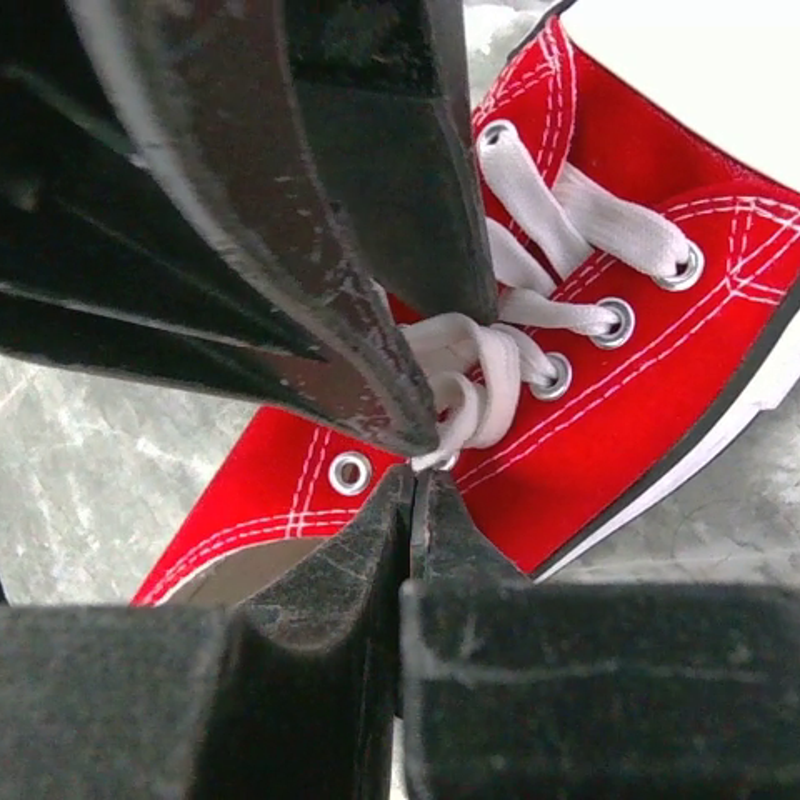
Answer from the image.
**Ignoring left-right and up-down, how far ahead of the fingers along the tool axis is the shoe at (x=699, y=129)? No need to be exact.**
4 centimeters

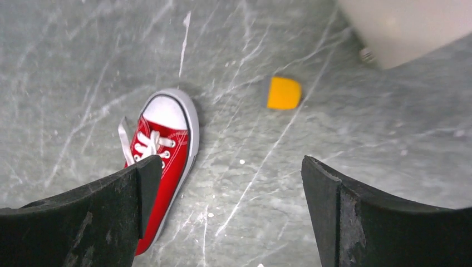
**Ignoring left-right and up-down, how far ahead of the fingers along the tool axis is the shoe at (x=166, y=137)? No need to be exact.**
12 centimeters

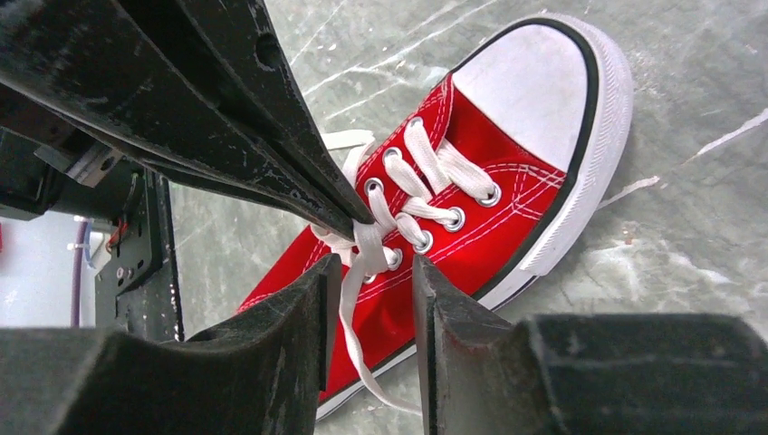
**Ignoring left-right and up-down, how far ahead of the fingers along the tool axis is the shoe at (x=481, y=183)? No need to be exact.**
2 centimeters

